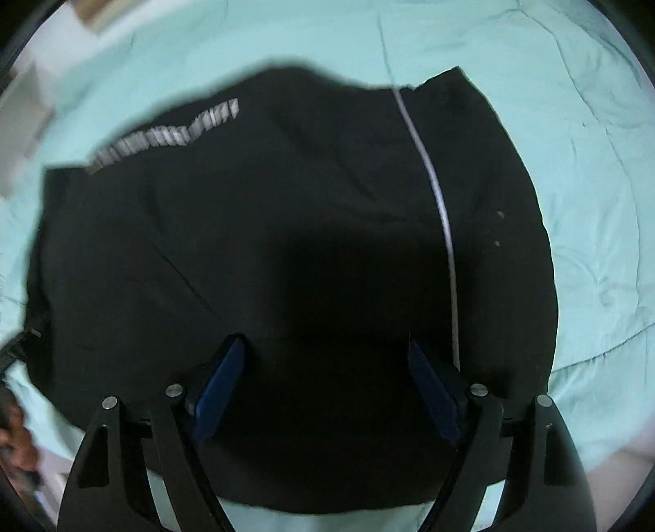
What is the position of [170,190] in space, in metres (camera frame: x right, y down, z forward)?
(-0.108, -0.059, 0.141)

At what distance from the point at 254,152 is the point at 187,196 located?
0.171 feet

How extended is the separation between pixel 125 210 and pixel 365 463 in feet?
0.749

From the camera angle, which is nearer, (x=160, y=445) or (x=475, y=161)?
(x=160, y=445)

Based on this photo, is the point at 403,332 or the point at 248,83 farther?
the point at 248,83

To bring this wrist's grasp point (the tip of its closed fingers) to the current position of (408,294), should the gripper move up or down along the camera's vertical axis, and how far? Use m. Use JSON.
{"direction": "up", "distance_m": 0.028}

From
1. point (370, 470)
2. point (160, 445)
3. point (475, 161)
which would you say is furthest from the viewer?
point (475, 161)

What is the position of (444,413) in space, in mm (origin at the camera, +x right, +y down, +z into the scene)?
(42, 49, 73)

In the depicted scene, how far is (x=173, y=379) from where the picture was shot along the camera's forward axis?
11.9 centimetres

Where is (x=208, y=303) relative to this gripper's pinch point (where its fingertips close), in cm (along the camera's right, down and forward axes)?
(-6.8, -2.1, 0.1)

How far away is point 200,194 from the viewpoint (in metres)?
0.139

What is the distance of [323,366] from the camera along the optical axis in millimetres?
119

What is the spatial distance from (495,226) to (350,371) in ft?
0.379

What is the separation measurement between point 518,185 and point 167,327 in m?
0.242

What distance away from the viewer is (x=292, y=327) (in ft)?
0.407

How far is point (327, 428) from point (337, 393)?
2.0 cm

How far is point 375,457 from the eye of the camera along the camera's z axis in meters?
0.101

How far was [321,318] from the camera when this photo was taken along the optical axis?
12.4 centimetres

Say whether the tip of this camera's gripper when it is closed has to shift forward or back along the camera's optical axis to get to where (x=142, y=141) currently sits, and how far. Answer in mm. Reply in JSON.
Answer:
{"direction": "forward", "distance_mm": 27}

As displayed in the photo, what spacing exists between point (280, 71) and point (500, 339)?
24.7 centimetres

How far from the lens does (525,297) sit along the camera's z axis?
0.110m

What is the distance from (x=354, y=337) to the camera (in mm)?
121

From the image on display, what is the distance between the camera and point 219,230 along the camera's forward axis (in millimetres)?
136

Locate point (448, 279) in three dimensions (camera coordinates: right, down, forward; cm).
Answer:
(6.3, 0.2, 12.0)

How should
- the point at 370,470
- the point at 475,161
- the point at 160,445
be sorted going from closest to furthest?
the point at 160,445, the point at 370,470, the point at 475,161

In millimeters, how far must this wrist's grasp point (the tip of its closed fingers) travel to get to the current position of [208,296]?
73
